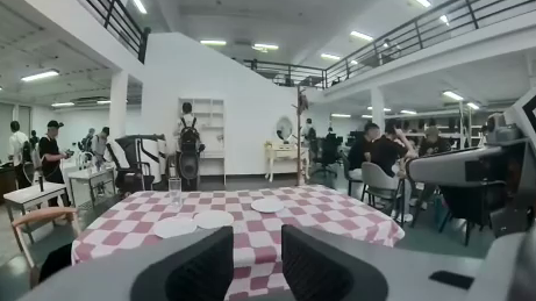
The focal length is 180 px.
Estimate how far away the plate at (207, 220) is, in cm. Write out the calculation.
True size: about 14.9 cm
Opposite edges: (194, 219), (233, 219)
Apparent size = 233 - 194 = 39 px
Distance from the camera = focal length * true size / apparent size = 180 * 14.9 / 39 = 68.8 cm
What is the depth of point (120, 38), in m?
2.989
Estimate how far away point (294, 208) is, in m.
0.769
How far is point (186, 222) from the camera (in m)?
0.604
